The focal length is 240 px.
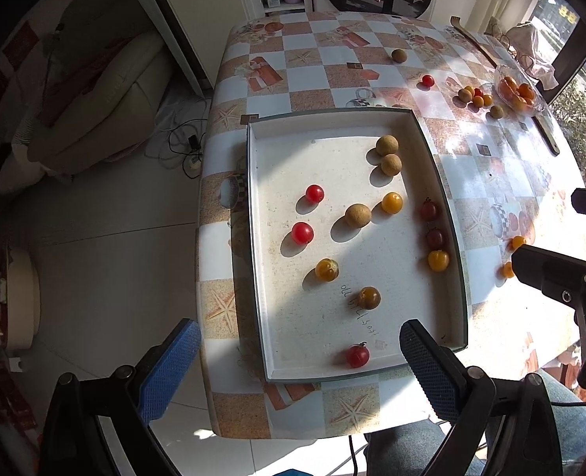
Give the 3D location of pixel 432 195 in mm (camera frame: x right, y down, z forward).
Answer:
(162, -52, 247)

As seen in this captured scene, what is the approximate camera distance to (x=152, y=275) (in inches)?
34.97

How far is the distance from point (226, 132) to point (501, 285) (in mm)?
420

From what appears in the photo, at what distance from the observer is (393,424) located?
198mm

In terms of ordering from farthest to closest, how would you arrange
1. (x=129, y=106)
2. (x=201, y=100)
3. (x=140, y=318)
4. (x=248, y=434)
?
(x=201, y=100)
(x=140, y=318)
(x=129, y=106)
(x=248, y=434)

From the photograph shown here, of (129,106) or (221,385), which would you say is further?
(129,106)

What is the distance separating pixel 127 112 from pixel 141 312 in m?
0.84

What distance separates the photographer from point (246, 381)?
23.0 centimetres

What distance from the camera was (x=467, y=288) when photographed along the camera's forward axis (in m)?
0.23

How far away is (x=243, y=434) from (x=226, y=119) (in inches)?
16.38

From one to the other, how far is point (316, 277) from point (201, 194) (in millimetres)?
175

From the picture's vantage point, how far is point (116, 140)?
842 mm

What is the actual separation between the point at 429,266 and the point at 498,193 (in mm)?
169

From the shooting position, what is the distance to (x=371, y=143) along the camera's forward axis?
281mm

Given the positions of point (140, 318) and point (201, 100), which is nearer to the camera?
point (140, 318)

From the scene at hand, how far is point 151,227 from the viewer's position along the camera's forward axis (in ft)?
3.09

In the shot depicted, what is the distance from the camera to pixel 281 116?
0.873 ft

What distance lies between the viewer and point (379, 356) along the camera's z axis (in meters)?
0.22

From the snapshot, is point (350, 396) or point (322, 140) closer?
point (350, 396)

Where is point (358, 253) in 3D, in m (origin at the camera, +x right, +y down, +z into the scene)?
(0.069, 0.016, 0.249)

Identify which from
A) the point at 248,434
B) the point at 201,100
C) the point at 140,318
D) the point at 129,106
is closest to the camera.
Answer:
the point at 248,434

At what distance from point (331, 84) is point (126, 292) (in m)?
1.09

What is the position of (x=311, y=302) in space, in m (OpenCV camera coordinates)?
(0.019, 0.066, 0.243)
